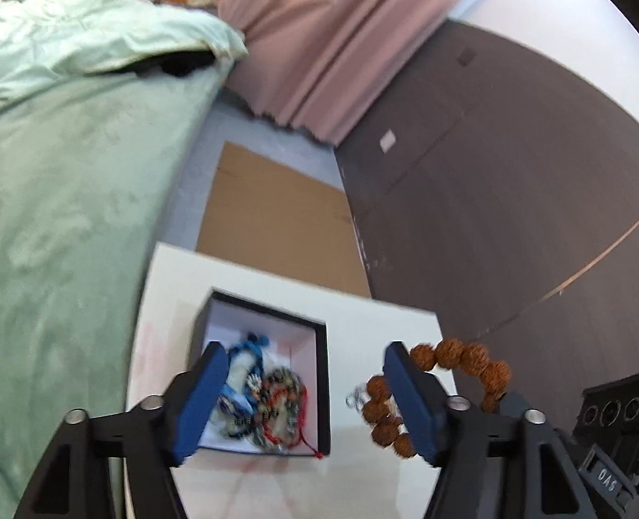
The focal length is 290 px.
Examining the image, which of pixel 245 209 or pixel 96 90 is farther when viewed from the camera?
pixel 245 209

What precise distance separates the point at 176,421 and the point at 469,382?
837 millimetres

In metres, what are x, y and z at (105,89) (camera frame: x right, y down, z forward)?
(-0.365, -0.306, 0.326)

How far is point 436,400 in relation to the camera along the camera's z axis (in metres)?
0.077

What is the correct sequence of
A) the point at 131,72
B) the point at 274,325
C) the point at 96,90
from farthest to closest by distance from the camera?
1. the point at 131,72
2. the point at 96,90
3. the point at 274,325

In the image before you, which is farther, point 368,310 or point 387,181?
point 387,181

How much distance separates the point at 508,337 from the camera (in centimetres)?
63.2

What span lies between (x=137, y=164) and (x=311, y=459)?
0.394 metres

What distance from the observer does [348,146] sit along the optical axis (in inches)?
64.39

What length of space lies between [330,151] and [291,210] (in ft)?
2.576

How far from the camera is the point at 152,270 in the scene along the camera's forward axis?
23.7 cm

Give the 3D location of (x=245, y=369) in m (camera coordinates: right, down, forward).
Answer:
(-0.065, 0.098, 0.234)

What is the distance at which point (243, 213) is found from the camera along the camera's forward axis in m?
1.003

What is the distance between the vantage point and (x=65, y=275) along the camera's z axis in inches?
7.02

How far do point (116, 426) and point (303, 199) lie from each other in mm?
1253

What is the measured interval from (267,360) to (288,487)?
12.5 centimetres

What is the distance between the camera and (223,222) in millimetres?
927

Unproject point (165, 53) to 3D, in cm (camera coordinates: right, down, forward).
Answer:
(-31.3, -44.0, 41.8)

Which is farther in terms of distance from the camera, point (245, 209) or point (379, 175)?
point (379, 175)

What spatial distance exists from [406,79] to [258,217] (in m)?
1.140

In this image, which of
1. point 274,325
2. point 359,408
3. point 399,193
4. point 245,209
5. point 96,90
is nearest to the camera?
point 274,325

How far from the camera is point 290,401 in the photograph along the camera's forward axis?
0.228 meters

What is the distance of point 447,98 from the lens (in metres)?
1.026
